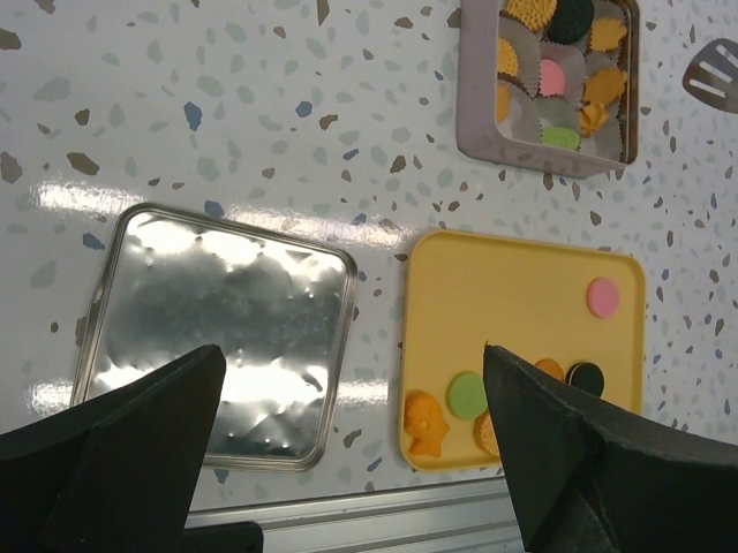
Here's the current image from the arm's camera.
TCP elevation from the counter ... 0.228 meters.
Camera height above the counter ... 0.368 meters.
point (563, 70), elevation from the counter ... 0.021 meters.
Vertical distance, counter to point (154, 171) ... 0.000 meters.
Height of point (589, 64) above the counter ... 0.032 meters.
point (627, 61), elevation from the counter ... 0.045 meters.
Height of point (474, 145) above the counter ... 0.023 meters.
